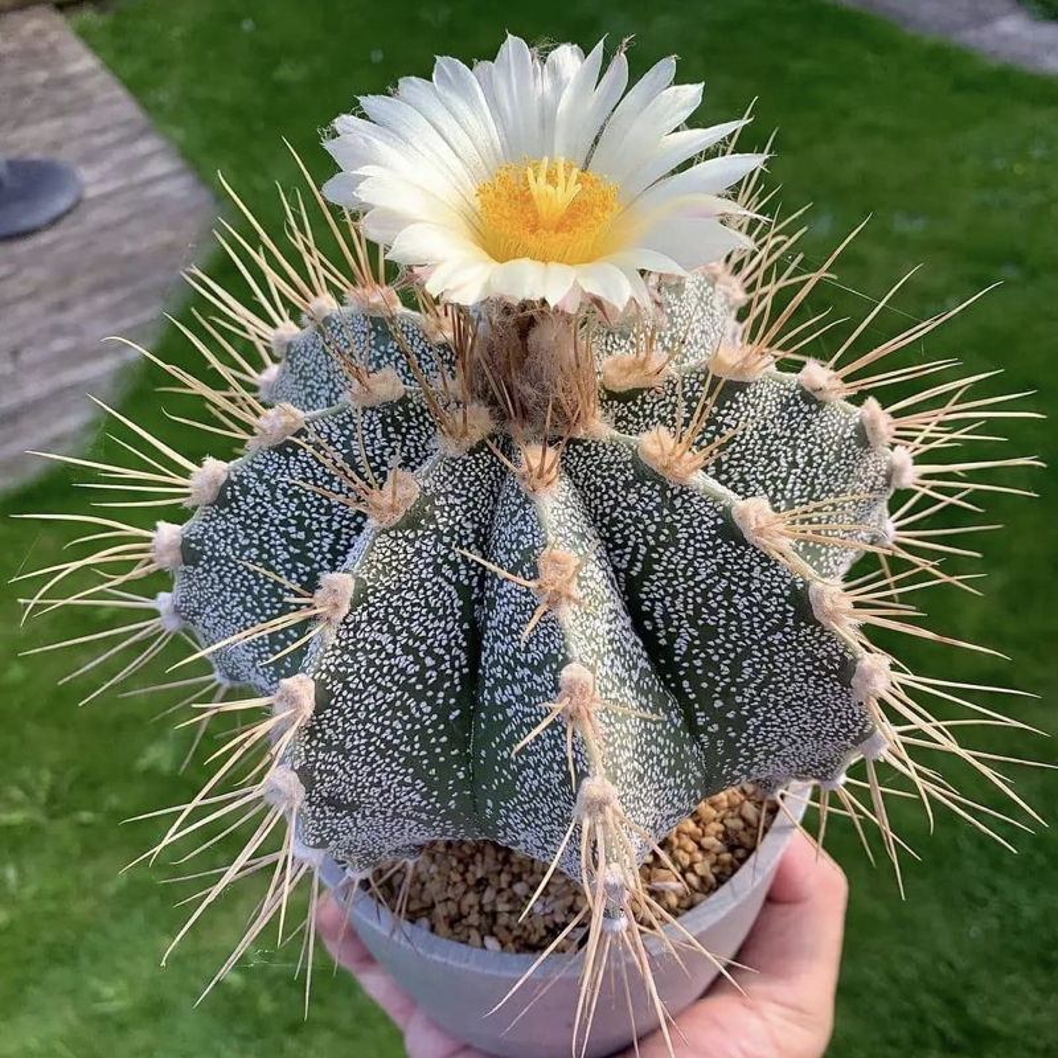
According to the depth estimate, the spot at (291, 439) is 12.5 in from the camera.
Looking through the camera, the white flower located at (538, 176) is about 11.2 in away.
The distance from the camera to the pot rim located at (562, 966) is 13.7 in.
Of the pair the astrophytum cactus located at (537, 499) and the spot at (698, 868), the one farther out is the spot at (698, 868).
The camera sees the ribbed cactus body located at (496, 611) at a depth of 12.1 in.
